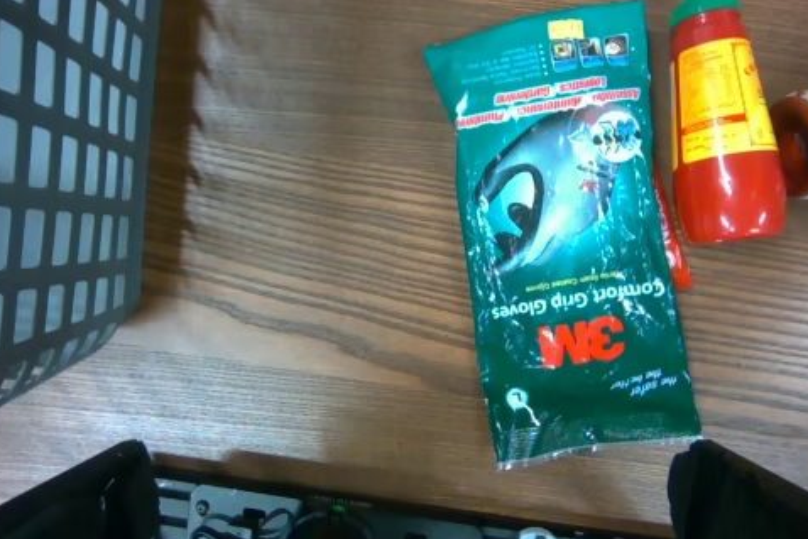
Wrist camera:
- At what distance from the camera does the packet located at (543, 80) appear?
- 33.9 cm
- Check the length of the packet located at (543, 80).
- 28.2 cm
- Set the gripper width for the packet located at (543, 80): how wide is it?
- 12.4 cm
